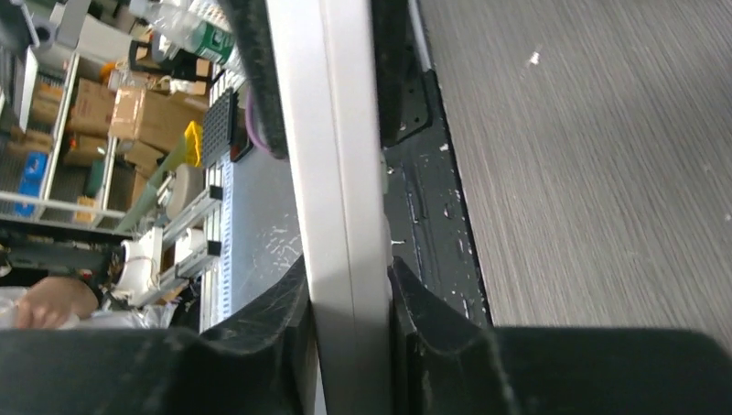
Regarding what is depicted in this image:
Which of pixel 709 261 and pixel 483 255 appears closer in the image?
pixel 709 261

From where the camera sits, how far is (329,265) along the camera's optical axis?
3.58 inches

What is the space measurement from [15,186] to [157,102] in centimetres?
133.5

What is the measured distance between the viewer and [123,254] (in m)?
0.923

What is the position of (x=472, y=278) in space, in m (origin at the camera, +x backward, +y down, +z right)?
(-0.363, 0.065, 0.098)

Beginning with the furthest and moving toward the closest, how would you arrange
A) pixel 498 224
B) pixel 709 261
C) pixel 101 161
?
pixel 101 161 > pixel 498 224 > pixel 709 261

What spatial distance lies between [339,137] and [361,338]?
0.048 metres

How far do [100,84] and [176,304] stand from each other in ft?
10.395

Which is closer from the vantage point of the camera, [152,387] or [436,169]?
[152,387]

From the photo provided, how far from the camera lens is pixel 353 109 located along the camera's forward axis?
0.081 m

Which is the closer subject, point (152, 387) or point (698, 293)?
point (152, 387)

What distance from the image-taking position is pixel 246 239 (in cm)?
68.5

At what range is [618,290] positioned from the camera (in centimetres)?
27.9

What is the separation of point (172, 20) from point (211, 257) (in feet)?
1.415

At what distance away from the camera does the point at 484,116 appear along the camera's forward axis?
389 millimetres

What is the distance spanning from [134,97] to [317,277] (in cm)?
314.7

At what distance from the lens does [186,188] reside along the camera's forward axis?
2.286 meters

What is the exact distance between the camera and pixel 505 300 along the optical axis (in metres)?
0.336

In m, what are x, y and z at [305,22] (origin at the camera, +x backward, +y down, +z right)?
(-0.075, -0.035, -0.011)

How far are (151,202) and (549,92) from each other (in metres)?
3.149

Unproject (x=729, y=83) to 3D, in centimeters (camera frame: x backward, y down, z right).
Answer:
(-25.8, -8.1, 23.8)

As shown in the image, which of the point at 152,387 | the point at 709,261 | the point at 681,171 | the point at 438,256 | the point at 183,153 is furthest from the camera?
the point at 183,153

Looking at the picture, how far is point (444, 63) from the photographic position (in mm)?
442
